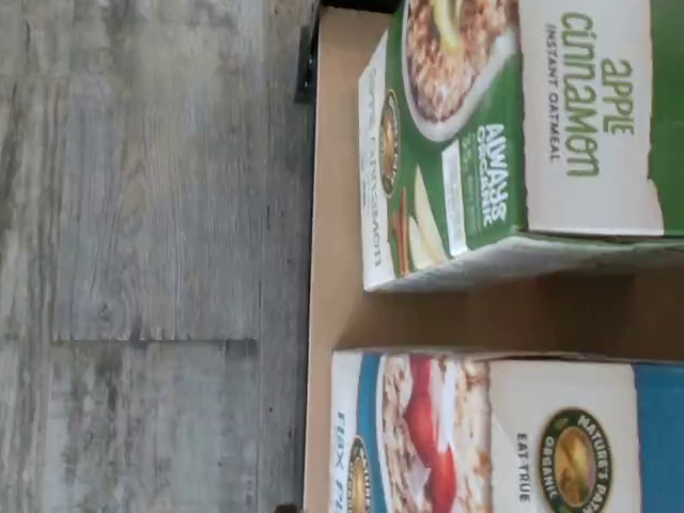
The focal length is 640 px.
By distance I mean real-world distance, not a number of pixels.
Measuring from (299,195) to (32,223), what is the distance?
6.97 inches

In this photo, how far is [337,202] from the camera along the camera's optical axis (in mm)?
378

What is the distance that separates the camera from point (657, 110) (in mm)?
189

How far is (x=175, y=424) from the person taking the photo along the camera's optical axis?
423mm

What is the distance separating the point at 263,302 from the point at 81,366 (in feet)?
0.402

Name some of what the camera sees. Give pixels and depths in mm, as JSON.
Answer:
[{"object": "green apple cinnamon carton", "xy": [513, 127], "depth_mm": 180}, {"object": "tan shelf board", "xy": [336, 299], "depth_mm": 370}]

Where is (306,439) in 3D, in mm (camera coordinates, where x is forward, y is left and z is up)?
(387, 27, -103)

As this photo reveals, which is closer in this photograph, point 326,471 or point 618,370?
point 618,370

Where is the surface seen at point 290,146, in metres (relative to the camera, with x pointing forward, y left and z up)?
(0.459, 0.044, 0.087)

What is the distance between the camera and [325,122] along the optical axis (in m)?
0.383

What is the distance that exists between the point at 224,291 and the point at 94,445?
0.416 feet

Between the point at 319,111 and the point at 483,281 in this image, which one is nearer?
the point at 483,281

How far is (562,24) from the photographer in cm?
18.6

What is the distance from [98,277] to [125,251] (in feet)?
0.078

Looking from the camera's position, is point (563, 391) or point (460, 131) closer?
point (563, 391)

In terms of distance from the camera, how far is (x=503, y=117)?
18.2 cm

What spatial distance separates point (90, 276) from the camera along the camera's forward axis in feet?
1.403

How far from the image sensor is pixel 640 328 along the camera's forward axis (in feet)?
1.295
